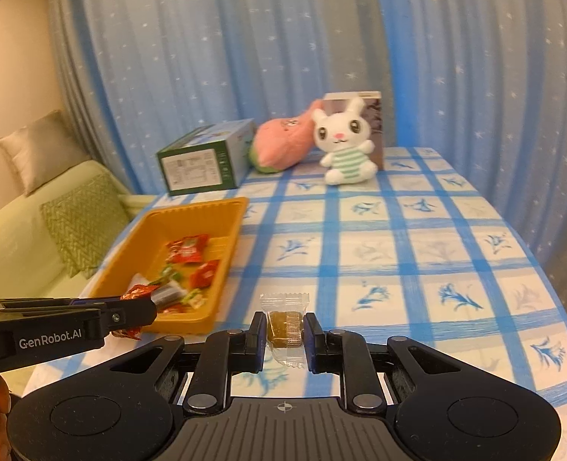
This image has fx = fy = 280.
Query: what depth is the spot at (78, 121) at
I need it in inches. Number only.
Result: 48.6
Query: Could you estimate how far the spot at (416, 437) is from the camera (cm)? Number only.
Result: 4.0
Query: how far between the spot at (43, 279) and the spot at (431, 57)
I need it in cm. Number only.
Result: 177.9
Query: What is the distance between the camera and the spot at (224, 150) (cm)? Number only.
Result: 63.9
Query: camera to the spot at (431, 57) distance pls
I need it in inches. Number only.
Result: 24.8
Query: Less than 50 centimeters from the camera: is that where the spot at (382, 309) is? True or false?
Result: True.
